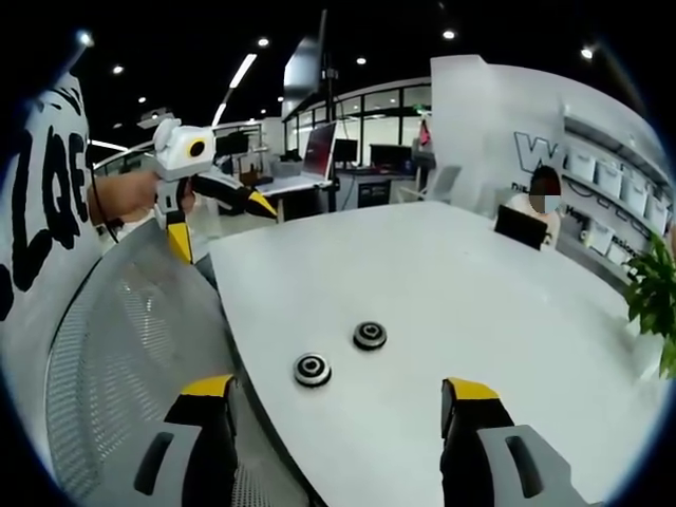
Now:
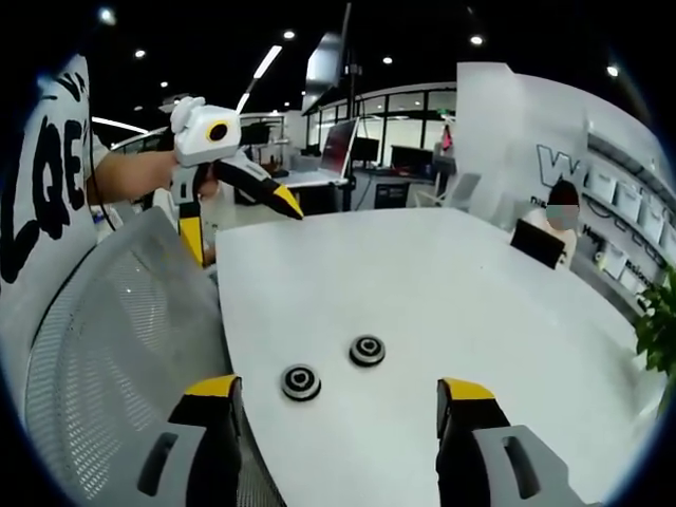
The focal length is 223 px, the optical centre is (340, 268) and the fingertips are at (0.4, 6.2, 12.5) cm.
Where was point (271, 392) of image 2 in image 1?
[285, 380]
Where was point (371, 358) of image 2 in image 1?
[374, 342]
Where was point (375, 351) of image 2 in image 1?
[377, 335]
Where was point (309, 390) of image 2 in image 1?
[320, 376]
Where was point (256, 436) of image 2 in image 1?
[275, 425]
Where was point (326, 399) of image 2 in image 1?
[337, 385]
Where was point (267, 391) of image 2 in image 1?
[281, 379]
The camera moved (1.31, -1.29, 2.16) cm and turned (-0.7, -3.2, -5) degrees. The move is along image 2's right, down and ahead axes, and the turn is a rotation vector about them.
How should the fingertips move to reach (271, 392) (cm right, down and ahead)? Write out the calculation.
Match in image 1: (285, 380)
Lens distortion: too large to triangulate
Estimated depth ≈ 21.2 cm
Right of the camera ≈ -7.6 cm
Down from the camera ≈ 13.8 cm
Offset = (right, down, depth) - fingertips = (-7.6, 13.8, 21.2) - (0.4, 6.2, 12.5) = (-8.0, 7.6, 8.7) cm
Between the fingers? no
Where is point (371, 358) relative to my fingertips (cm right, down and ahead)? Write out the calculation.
Match in image 1: (374, 342)
Lens distortion: too large to triangulate
Estimated depth ≈ 24.4 cm
Right of the camera ≈ 3.6 cm
Down from the camera ≈ 10.5 cm
Offset = (right, down, depth) - fingertips = (3.6, 10.5, 24.4) - (0.4, 6.2, 12.5) = (3.2, 4.3, 11.9) cm
Between the fingers? no
